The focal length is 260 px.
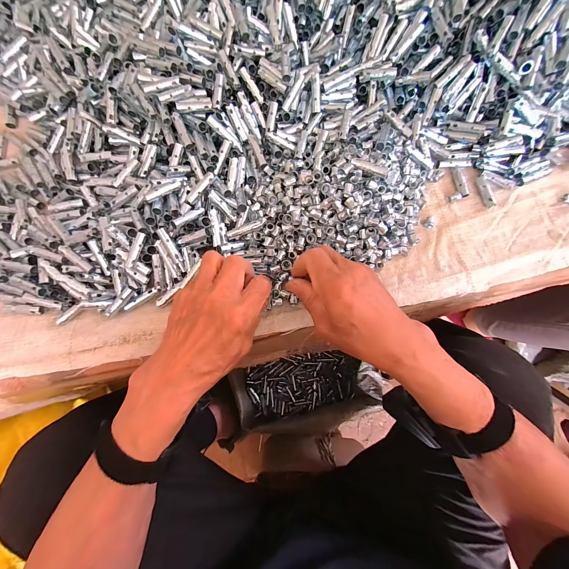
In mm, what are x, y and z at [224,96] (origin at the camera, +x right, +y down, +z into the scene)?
(-77, -241, 334)

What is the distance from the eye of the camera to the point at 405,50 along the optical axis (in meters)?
0.320

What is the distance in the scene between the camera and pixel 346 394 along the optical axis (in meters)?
0.658

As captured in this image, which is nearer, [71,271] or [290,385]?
[71,271]

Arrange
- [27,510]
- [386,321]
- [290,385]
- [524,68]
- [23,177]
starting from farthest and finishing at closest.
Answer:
[290,385]
[23,177]
[524,68]
[27,510]
[386,321]

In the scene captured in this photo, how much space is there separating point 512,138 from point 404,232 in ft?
0.578

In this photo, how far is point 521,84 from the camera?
0.302 metres

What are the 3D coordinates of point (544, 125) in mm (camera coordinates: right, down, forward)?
(328, -201, 330)

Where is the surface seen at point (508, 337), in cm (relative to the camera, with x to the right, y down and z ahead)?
(50.6, 12.0, 59.2)

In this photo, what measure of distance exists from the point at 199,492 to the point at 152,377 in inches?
10.74

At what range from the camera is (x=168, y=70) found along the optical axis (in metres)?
0.302

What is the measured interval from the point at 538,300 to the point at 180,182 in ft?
2.086

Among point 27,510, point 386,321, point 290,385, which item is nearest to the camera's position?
point 386,321

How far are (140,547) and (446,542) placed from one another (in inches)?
12.35

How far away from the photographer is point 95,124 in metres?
0.318

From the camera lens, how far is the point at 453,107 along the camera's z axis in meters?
0.335

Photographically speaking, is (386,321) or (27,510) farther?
(27,510)

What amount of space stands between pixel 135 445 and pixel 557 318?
0.645 m

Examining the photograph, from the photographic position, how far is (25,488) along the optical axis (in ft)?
0.847

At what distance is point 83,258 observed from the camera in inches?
11.43

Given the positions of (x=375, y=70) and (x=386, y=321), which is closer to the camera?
(x=386, y=321)

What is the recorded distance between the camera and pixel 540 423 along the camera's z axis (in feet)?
0.857

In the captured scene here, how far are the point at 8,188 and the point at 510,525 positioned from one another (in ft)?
2.172
